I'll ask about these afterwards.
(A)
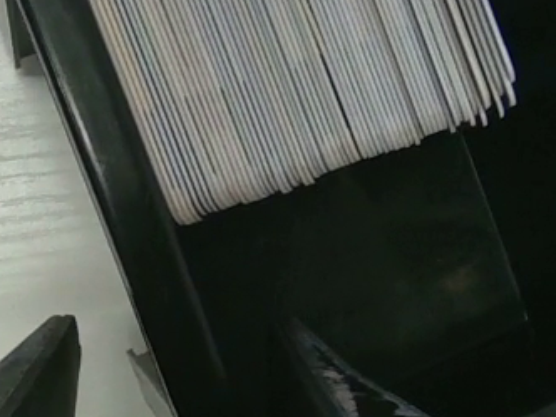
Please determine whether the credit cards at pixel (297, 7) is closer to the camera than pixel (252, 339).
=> Yes
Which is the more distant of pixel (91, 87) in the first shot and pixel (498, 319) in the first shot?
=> pixel (498, 319) in the first shot
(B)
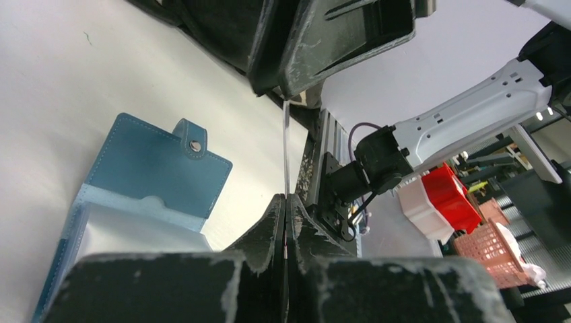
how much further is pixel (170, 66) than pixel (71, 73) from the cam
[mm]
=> 113
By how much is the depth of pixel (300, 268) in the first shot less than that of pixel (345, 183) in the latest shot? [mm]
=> 302
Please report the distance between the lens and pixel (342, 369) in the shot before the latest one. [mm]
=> 112
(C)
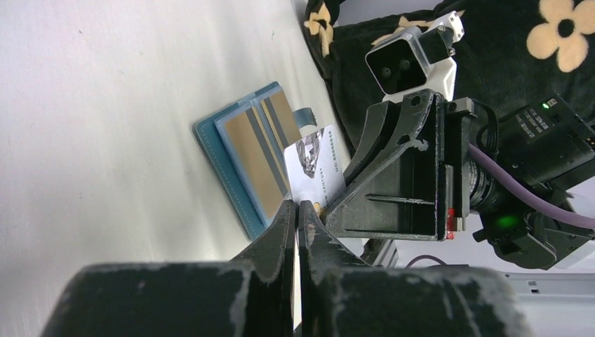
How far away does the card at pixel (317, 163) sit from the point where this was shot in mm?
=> 159
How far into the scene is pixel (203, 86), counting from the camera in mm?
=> 229
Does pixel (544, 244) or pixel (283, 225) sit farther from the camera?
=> pixel (544, 244)
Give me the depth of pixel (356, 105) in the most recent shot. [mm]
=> 498
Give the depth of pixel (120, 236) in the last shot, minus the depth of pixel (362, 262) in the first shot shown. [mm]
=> -57
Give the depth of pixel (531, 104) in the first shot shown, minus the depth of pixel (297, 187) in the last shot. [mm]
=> 45
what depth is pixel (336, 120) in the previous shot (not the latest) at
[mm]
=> 802
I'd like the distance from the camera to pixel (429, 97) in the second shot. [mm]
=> 743
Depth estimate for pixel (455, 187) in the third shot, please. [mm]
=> 199
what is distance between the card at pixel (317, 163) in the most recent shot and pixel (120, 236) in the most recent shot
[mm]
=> 105
